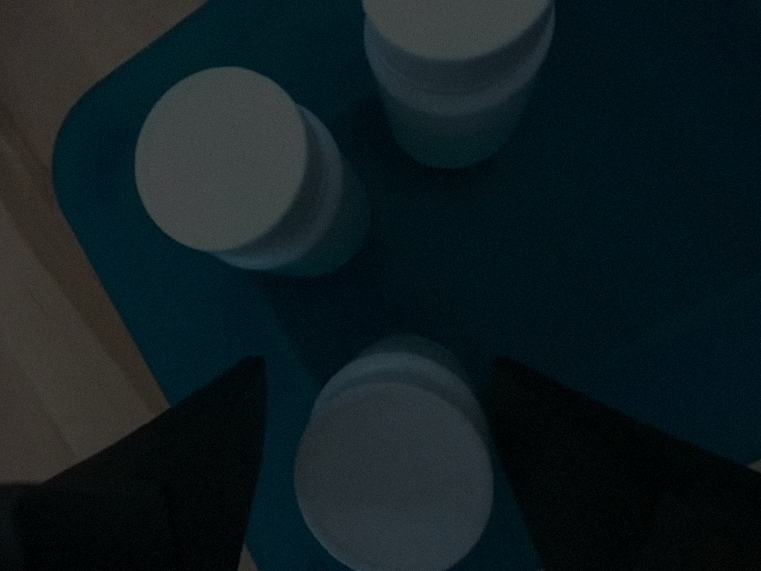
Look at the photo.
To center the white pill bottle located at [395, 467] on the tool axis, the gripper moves 0.0 inches right and 0.1 inches down.
